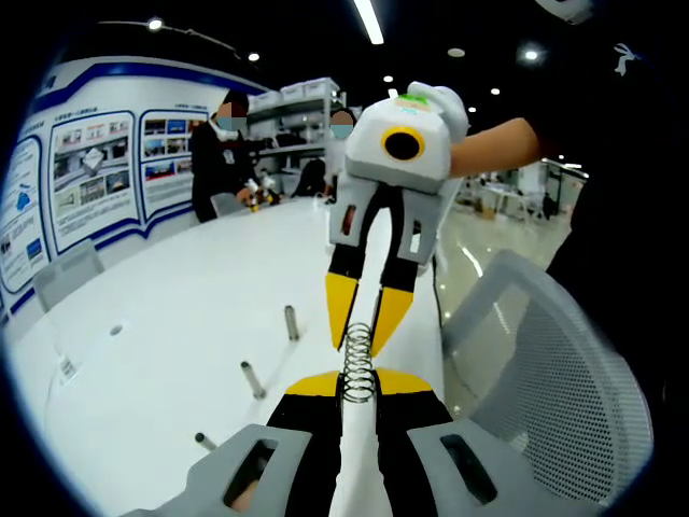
Prompt: Find the depth of the spot at pixel <250, 176>. Report lengths in m. Use a full sentence.
Response: From the lens, the spot at pixel <250, 176> is about 1.412 m away.

Prompt: In this picture, how far from the camera is the spot at pixel <458, 332> (m)? Use a full sentence.
Response: The range from the camera to the spot at pixel <458, 332> is 0.313 m.

Prompt: What's the camera's distance to the spot at pixel <277, 236> (m)? Use a full sentence.
Response: From the look of it, the spot at pixel <277, 236> is 0.812 m from the camera.

Prompt: From the camera's point of view, is the spot at pixel <375, 274> more than 0.31 m away?
Response: yes

